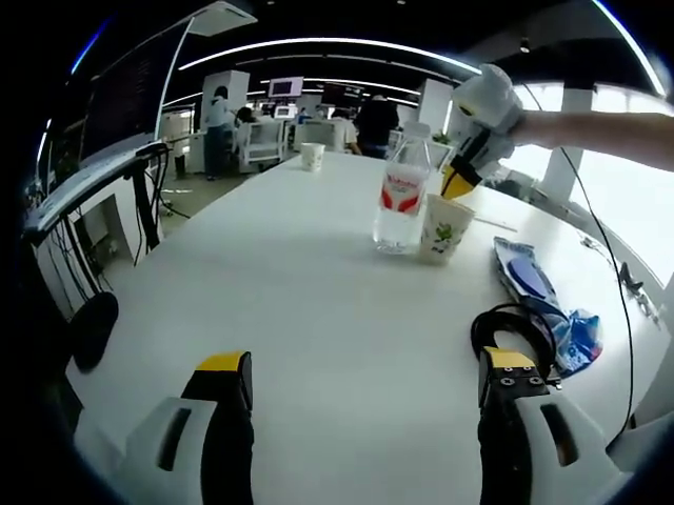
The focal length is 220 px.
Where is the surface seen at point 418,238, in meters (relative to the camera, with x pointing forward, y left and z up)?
(0.358, -0.102, 0.034)

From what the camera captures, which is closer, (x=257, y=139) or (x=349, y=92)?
(x=257, y=139)

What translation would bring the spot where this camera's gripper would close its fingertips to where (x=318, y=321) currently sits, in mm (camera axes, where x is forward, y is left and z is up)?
(70, 32, -6)

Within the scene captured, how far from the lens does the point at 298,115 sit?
2.735 m

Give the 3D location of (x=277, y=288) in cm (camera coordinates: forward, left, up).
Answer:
(21.9, 8.2, -3.1)

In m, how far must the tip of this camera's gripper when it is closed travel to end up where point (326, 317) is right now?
0.080

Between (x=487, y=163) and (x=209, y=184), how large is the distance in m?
3.333

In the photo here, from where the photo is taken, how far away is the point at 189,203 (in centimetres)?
197.3

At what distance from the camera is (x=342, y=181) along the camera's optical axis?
1.874 feet

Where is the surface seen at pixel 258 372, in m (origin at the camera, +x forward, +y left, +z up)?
(0.142, 0.075, -0.087)

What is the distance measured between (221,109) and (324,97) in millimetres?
1510

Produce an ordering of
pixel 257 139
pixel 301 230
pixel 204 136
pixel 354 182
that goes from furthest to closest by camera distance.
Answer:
pixel 204 136 → pixel 257 139 → pixel 354 182 → pixel 301 230

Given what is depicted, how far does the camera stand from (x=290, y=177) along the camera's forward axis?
1.813ft

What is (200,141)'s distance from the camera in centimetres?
254.7

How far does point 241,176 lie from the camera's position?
2.826 meters

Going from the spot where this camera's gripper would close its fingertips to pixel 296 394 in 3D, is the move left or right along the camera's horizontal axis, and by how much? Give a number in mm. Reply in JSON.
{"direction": "left", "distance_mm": 41}

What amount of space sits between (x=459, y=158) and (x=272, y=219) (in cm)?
30.2

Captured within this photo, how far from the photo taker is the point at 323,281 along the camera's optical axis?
0.789ft

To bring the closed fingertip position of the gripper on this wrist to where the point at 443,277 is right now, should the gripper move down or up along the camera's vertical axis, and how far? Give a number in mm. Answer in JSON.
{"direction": "up", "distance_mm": 26}

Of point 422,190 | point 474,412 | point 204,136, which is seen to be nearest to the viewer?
point 474,412

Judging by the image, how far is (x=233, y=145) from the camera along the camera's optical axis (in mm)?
2494

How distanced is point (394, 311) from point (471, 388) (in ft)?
0.355

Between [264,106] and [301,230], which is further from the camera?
[264,106]

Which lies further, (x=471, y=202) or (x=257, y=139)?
(x=257, y=139)

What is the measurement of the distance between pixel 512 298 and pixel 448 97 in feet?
18.370

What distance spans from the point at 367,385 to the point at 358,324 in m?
0.061

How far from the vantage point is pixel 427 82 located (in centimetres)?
373.2
